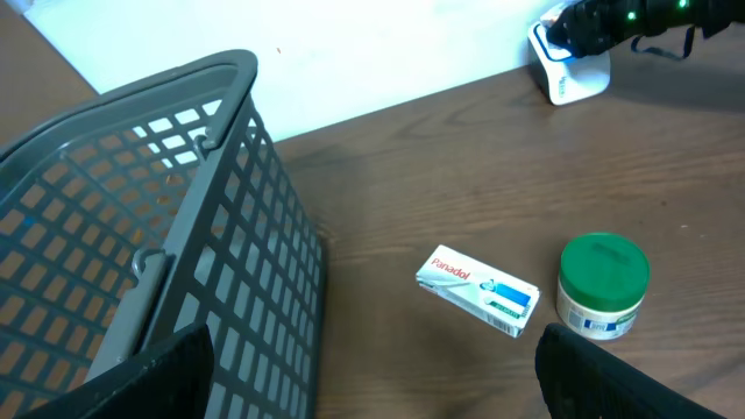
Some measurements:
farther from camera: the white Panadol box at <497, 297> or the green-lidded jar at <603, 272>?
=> The white Panadol box.
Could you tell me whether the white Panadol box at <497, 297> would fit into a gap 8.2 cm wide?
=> Yes.
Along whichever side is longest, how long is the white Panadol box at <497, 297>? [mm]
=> 121 mm.
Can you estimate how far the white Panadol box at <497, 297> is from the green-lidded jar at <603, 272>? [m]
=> 0.101 m.
